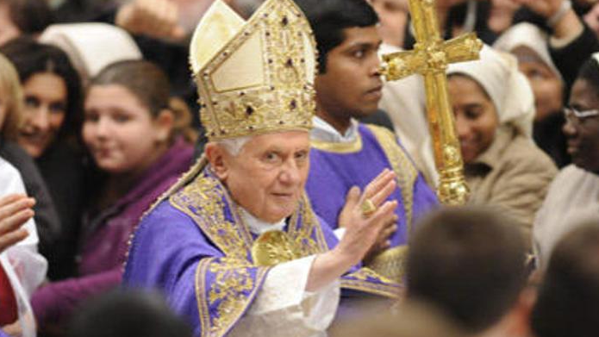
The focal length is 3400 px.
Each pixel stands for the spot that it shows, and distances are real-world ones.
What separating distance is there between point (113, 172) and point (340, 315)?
4803 millimetres

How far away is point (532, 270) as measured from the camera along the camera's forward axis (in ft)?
42.1

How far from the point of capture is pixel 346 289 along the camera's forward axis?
1101cm

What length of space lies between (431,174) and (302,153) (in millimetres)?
4020

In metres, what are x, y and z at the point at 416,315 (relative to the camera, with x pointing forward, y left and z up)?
(6.48, -0.22, -0.28)

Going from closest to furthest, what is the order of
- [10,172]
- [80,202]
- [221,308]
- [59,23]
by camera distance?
[221,308]
[10,172]
[80,202]
[59,23]

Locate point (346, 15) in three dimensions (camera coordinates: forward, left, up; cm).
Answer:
(1295, -18, 58)

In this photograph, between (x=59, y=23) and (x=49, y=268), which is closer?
(x=49, y=268)

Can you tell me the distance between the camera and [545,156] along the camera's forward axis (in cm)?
1509

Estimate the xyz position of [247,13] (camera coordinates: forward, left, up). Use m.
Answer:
(17.71, 0.27, 0.81)

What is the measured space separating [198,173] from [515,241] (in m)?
3.86

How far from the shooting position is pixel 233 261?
10.6m

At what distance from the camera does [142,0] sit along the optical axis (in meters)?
17.8

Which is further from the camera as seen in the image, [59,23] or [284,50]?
[59,23]

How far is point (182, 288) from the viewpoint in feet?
34.2

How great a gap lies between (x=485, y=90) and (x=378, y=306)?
4.33 m

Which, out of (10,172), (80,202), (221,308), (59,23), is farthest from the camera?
(59,23)

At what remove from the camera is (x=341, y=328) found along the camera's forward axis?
6.61 metres

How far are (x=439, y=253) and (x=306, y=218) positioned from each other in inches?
158

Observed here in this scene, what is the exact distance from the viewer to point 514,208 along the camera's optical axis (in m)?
14.6

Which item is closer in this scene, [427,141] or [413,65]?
[413,65]

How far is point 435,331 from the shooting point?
6.30 metres

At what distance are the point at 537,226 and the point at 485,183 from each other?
22.2 inches
